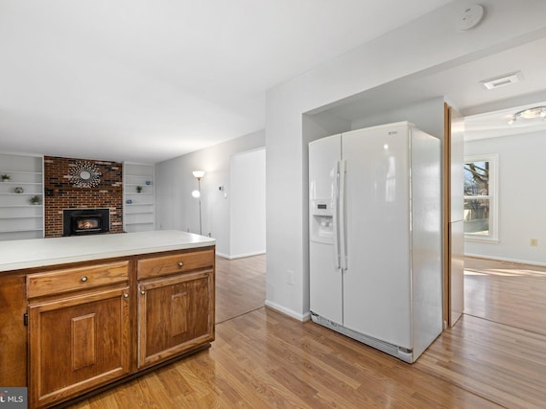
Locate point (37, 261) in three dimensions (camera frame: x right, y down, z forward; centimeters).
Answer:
(-122, 29, 140)

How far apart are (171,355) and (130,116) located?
3.31 meters

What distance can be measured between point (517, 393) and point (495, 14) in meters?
2.26

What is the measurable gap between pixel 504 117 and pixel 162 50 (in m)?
4.38

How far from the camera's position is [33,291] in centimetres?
140

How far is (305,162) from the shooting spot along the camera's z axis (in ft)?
8.92

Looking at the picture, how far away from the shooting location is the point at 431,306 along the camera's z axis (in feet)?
7.59

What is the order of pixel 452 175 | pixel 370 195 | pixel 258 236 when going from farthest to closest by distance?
pixel 258 236 > pixel 452 175 > pixel 370 195

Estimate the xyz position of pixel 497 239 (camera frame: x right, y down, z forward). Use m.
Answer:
(4.26, 0.67, 5.28)

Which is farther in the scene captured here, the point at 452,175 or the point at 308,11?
the point at 452,175

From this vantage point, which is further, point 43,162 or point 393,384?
point 43,162

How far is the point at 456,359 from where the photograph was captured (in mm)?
2089

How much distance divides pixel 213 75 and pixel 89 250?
191cm

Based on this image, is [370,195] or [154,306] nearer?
[154,306]

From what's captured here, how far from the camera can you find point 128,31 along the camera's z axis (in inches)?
76.0

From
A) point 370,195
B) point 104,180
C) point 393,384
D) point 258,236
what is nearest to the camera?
point 393,384

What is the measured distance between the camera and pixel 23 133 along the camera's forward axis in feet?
15.3

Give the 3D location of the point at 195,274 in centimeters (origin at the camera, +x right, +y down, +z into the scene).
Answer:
(-58, 52, 203)

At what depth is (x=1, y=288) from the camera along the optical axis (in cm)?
133

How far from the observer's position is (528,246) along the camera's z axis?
497 cm

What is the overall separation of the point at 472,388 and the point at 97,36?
353 centimetres

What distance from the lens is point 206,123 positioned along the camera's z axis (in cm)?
426

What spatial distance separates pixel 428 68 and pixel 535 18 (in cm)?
51
